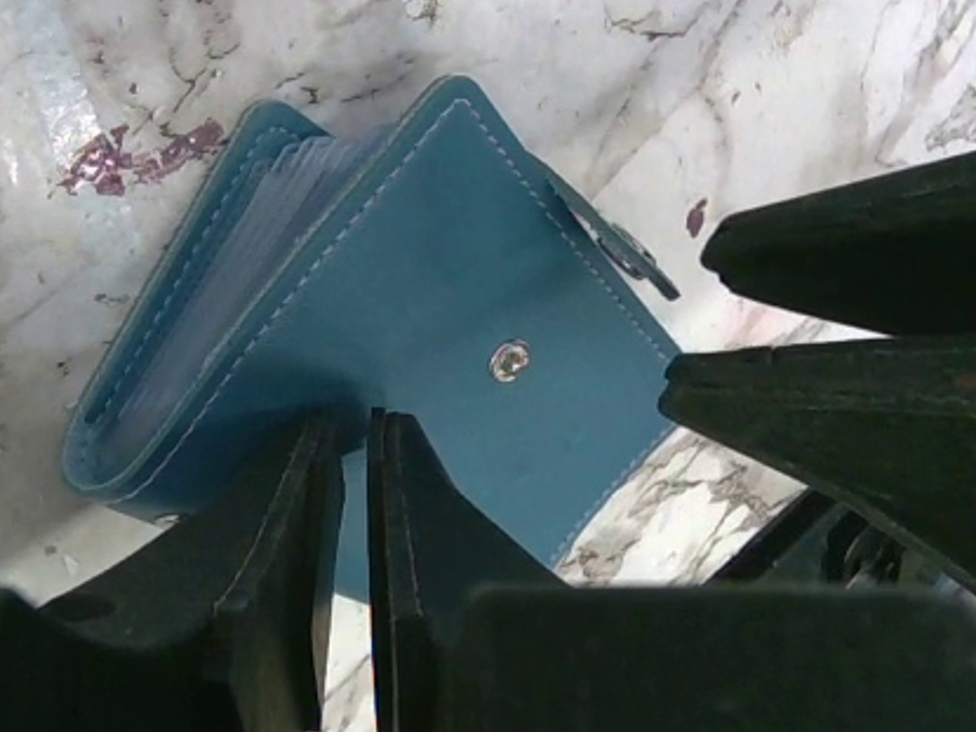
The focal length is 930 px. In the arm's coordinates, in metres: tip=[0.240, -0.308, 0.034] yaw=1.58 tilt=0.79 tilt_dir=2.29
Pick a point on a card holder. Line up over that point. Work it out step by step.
Card holder: at (403, 269)
Spot straight below the gripper: (343, 428)
Offset right in the picture ≈ 0.009 m
Offset up in the picture ≈ 0.026 m
Picture right, in the arm's axes = (cos(yaw), sin(yaw)) = (cos(1.58), sin(1.58)) = (-0.009, 1.000)
Picture up, in the arm's axes = (-sin(yaw), cos(yaw)) = (-1.000, -0.009)
Move = offset right × picture right + offset up × picture up = 0.009 × (-0.009, 1.000) + 0.026 × (-1.000, -0.009) = (-0.026, 0.009) m
Goal = tip + move = (0.240, -0.308) + (-0.026, 0.009) = (0.214, -0.299) m
Length of the move = √((-0.026)² + 0.009²) = 0.028 m
Lined up to begin with (within 0.02 m)? 0.028 ≥ 0.02, so no
